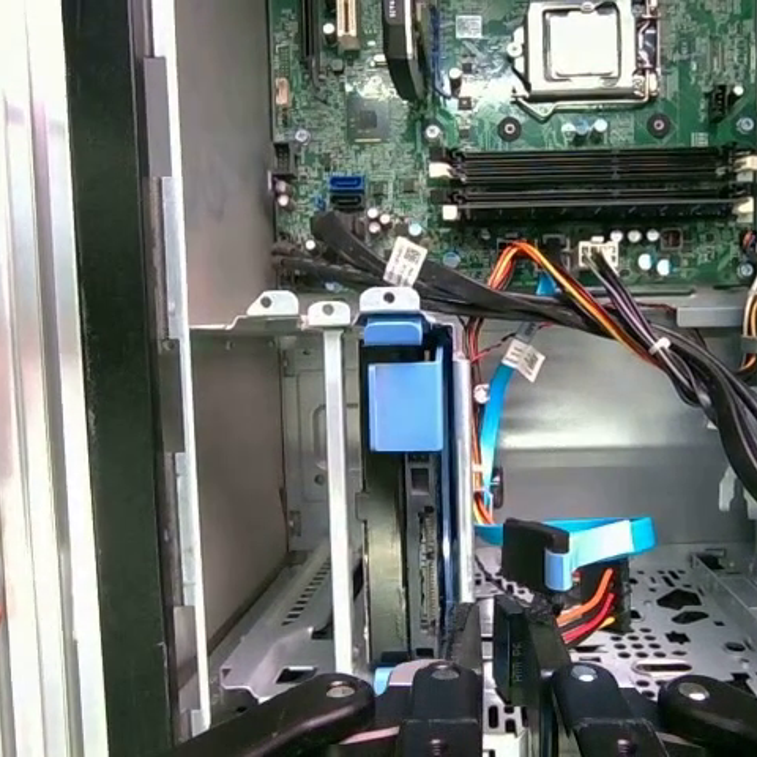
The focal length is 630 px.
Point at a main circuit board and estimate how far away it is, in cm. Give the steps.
Location: (361, 149)
Opposite edges: (276, 145), (756, 145)
Size in pixels = 756 − 276 = 480 px
Physical size ≈ 23.9 cm
Depth = focal length × physical size / size in pixels = 630 × 23.9 / 480 = 31.4 cm
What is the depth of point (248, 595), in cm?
26.0
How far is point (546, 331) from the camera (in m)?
0.336
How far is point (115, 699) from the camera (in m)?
0.173
